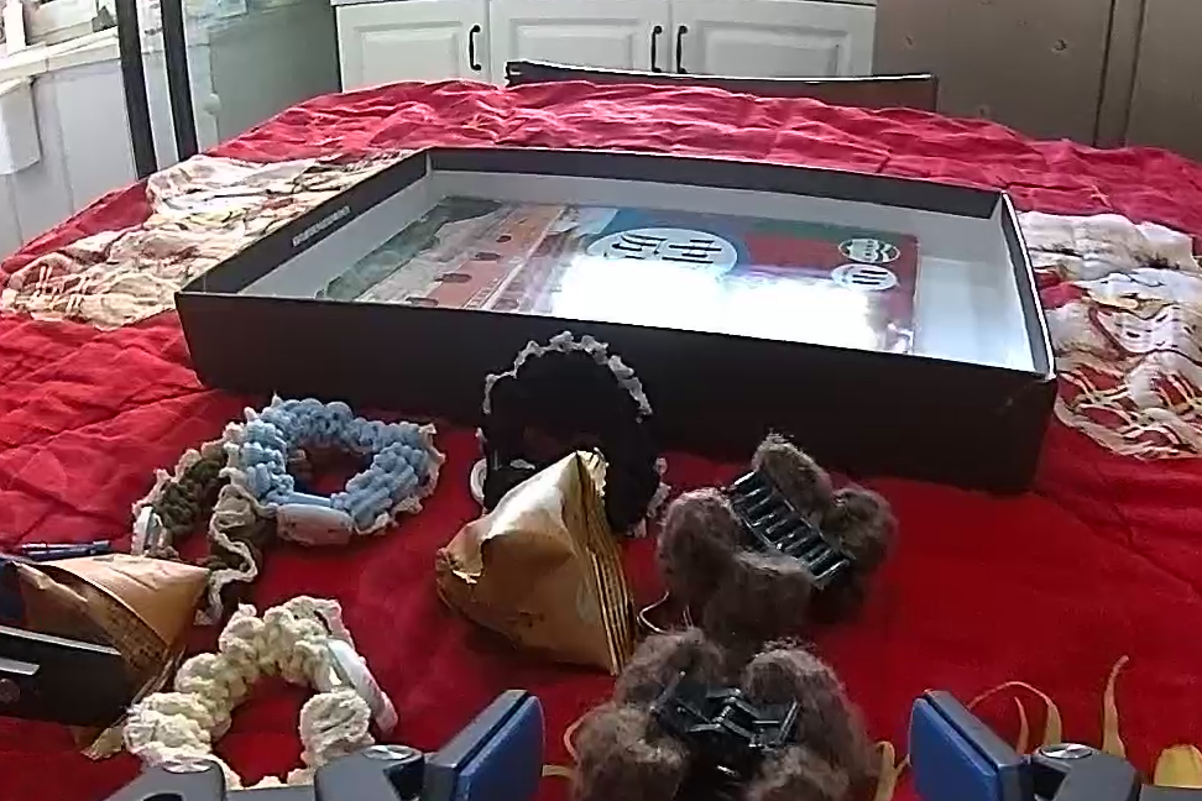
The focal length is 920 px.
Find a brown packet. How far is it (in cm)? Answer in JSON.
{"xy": [538, 572], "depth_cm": 20.4}
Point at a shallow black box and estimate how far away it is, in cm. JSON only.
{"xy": [971, 417], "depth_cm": 27.0}
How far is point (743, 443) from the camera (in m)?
0.290
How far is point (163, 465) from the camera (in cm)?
28.0
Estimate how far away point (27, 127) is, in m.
2.116
